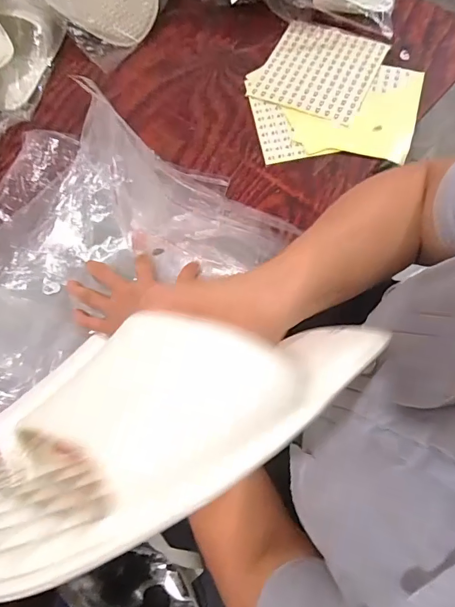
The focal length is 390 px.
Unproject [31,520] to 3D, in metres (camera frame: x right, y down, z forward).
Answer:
(-0.067, 0.076, 0.131)

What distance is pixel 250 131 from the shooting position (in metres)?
0.581

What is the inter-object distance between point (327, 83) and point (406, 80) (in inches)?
4.55

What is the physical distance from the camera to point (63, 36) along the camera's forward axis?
65.9 centimetres

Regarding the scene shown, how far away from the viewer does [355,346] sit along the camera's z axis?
0.234 meters

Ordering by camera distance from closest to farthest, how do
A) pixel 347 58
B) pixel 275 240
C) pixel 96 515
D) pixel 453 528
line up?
pixel 96 515
pixel 453 528
pixel 275 240
pixel 347 58

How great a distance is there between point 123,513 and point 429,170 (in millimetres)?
371

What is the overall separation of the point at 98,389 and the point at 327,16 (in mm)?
696

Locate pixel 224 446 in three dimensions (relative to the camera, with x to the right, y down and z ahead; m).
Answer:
(-0.001, 0.055, 0.144)

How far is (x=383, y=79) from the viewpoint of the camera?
0.600 m

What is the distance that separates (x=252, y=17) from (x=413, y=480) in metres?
0.712

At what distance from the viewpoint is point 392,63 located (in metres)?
0.616

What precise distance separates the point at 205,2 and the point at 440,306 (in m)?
0.646

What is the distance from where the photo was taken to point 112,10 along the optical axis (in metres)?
0.639

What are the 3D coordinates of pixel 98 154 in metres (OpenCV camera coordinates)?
(-0.147, -0.167, 0.479)

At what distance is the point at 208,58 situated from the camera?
639mm

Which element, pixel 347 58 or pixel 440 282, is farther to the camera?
pixel 347 58

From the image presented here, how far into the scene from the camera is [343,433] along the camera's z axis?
0.869 feet

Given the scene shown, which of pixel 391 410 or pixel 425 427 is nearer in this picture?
pixel 425 427

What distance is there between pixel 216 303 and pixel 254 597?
25.1cm

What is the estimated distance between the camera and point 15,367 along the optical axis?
43.5cm

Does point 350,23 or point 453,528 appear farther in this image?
point 350,23

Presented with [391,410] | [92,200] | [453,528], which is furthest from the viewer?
[92,200]
